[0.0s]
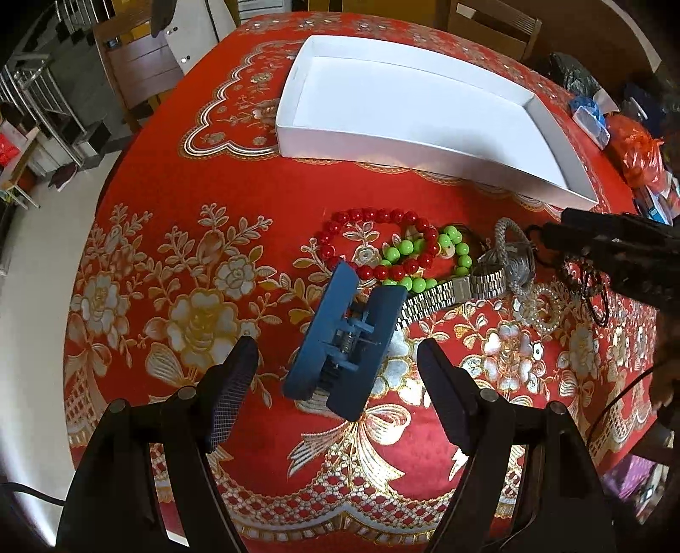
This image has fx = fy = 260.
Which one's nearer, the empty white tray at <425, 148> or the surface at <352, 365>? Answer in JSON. {"answer": "surface at <352, 365>"}
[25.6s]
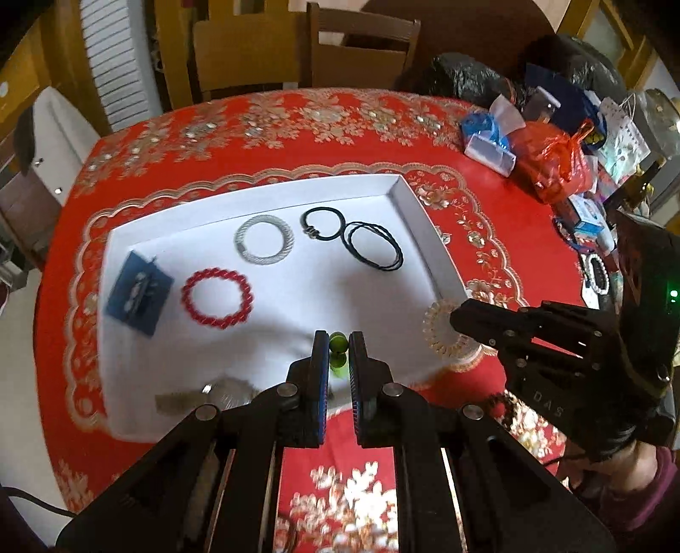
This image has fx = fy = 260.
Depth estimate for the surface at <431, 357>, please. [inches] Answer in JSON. {"answer_in": 9.1}
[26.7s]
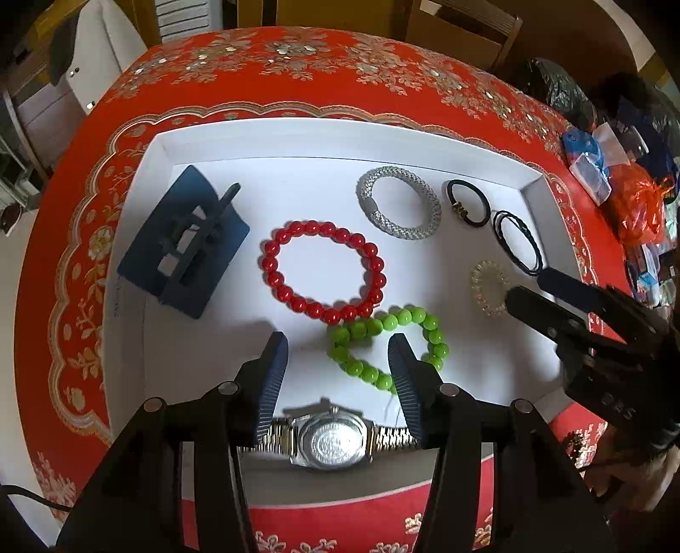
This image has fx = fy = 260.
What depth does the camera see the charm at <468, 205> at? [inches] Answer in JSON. {"answer_in": 7.4}
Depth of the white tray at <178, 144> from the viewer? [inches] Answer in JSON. {"answer_in": 5.4}
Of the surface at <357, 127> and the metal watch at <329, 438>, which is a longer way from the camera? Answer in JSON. {"answer": "surface at <357, 127>"}
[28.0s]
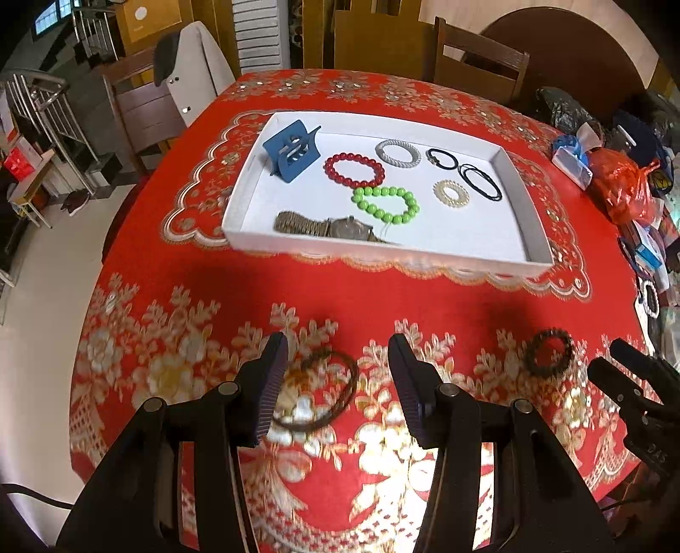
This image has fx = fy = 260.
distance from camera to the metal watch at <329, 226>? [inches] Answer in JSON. {"answer_in": 9.5}
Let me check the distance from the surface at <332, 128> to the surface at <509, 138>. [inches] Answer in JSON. {"answer_in": 14.2}
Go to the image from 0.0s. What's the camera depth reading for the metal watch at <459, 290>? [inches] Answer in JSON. {"answer_in": 5.9}
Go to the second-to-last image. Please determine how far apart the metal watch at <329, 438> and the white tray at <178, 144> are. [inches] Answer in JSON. {"answer_in": 8.0}
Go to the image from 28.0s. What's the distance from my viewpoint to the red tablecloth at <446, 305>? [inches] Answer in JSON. {"answer_in": 8.8}
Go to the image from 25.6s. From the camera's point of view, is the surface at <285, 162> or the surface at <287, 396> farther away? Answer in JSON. {"answer": "surface at <285, 162>"}
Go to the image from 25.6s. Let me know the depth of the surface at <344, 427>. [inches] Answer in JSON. {"answer_in": 7.7}
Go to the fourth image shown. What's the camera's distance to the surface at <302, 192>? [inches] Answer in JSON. {"answer_in": 10.7}
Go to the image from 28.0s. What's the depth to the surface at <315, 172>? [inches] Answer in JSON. {"answer_in": 11.2}
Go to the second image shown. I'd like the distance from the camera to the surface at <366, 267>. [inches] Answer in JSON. {"answer_in": 10.2}
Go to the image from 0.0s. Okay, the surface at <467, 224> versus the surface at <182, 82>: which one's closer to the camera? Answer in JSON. {"answer": "surface at <467, 224>"}
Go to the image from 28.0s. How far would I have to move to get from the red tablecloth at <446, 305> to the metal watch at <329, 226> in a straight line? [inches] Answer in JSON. {"answer_in": 5.1}
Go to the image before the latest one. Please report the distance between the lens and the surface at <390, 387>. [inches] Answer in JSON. {"answer_in": 5.3}
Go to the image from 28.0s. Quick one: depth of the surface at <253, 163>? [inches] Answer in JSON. {"answer_in": 10.5}
